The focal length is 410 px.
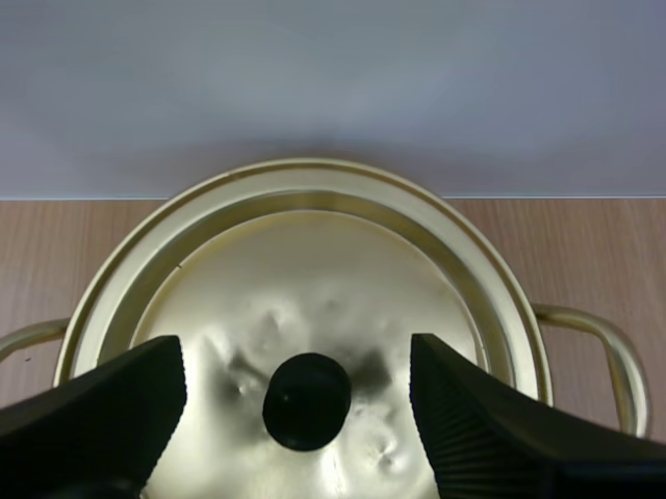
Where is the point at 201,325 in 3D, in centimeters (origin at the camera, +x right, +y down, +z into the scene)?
(-5.1, 2.8, 14.7)

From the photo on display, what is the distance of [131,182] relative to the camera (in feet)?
0.68

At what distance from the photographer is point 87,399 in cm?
7.6

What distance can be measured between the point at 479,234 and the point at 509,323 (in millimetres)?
34

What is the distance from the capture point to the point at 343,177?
5.91 inches

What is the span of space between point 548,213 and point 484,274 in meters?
0.11

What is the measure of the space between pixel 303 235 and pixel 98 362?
0.279 feet

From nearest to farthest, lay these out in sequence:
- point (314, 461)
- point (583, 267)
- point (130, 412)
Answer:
point (130, 412) < point (314, 461) < point (583, 267)

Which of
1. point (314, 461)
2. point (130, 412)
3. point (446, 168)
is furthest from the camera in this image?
point (446, 168)

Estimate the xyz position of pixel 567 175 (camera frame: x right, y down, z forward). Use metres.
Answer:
(0.113, -0.037, 0.199)

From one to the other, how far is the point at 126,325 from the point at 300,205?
3.04 inches

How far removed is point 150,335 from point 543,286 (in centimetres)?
19.4

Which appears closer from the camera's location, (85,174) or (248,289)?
(248,289)

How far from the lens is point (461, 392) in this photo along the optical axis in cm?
8.0

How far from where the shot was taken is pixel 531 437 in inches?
2.34

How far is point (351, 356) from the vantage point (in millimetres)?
142

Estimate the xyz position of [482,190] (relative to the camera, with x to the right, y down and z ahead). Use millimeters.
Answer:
(76, -31, 217)

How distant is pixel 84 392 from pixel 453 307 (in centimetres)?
11.3

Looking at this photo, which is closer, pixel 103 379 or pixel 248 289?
pixel 103 379

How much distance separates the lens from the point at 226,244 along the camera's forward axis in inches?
5.98

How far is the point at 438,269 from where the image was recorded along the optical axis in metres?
0.15

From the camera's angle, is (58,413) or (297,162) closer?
(58,413)

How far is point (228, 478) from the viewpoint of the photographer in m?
0.14
